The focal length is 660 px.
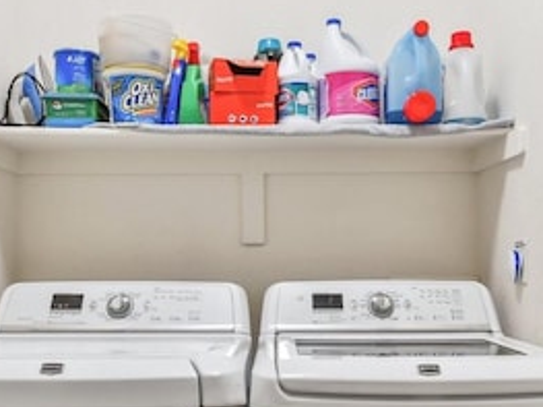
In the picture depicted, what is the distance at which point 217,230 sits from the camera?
208 centimetres

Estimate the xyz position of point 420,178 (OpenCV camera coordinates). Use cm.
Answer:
(47, -7, 211)

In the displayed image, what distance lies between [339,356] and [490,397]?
1.11 ft

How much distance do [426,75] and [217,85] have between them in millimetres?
568

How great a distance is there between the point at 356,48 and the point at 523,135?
545 millimetres

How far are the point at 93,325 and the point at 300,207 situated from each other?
2.42 ft

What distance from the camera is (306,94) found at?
1.89 m

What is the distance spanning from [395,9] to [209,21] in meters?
0.59

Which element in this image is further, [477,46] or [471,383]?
[477,46]

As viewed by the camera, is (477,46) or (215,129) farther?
(477,46)

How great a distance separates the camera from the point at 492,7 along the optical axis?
2.05m

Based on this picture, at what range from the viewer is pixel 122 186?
2090 mm

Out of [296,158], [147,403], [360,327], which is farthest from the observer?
[296,158]

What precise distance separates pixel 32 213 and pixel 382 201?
3.65ft

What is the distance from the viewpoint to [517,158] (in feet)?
5.80

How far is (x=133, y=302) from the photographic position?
5.77 feet

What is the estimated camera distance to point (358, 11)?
2.19m

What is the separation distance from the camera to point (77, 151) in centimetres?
208

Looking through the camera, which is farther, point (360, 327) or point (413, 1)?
point (413, 1)

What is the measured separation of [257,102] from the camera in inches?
73.4

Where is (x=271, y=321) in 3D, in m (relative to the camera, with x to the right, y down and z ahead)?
(0.00, 0.32, 1.74)

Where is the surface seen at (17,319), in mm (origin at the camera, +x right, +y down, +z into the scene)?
(-680, 312, 1744)

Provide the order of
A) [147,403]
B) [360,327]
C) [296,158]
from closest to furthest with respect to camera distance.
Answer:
[147,403]
[360,327]
[296,158]
